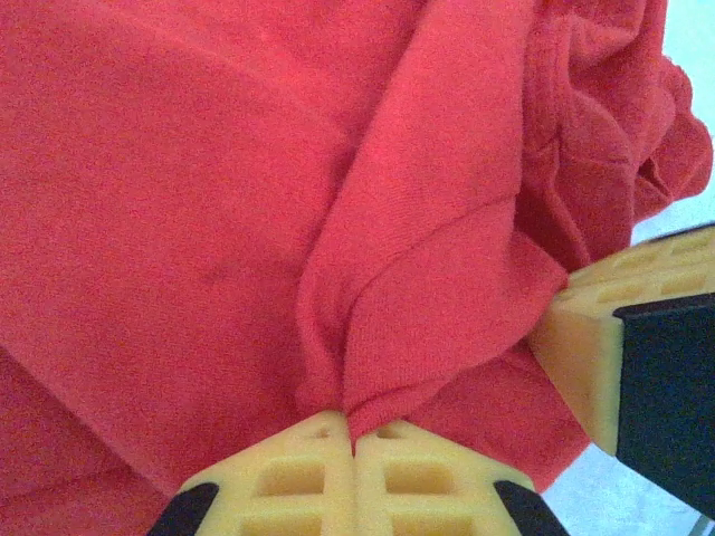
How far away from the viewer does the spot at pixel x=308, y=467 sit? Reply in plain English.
Looking through the camera, the spot at pixel x=308, y=467 is about 2.8 inches away.
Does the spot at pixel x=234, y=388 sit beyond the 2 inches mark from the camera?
yep
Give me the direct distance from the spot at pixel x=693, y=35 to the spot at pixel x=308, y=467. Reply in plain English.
The estimated distance from the spot at pixel x=308, y=467 to the spot at pixel x=693, y=35 is 14.7 inches.
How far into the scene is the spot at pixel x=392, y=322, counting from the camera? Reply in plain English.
The distance from the camera to the spot at pixel x=392, y=322 is 3.7 inches.
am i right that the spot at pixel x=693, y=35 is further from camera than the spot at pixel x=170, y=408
yep
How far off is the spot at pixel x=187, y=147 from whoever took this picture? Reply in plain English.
The z-distance from the camera to the spot at pixel x=187, y=147 is 4.4 inches.
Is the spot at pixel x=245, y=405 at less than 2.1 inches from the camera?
nope
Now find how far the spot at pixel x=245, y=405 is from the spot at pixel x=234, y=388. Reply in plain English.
The actual distance between the spot at pixel x=234, y=388 and the spot at pixel x=245, y=405 is close to 0.2 inches.
